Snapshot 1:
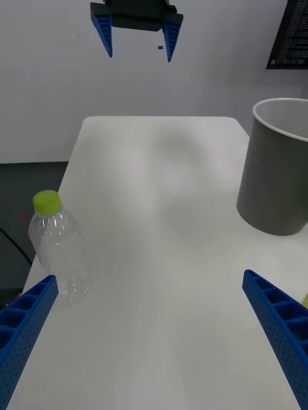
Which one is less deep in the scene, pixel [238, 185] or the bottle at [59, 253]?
bottle at [59, 253]
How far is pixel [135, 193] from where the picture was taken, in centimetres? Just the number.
64
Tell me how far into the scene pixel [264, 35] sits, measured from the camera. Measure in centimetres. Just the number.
157
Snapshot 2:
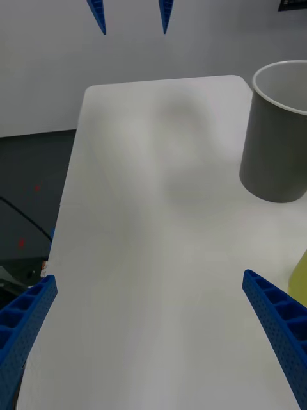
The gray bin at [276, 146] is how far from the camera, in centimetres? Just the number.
45
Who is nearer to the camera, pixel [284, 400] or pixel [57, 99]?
pixel [284, 400]
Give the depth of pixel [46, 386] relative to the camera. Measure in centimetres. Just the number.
36
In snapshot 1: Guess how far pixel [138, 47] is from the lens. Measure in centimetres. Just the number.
154
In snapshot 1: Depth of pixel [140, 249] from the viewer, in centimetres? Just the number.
50
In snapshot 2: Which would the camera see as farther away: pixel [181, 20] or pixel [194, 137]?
pixel [181, 20]
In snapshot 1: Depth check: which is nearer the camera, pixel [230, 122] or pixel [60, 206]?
pixel [60, 206]
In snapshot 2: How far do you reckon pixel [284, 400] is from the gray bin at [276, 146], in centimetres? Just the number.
39
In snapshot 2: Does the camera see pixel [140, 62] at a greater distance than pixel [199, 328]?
yes
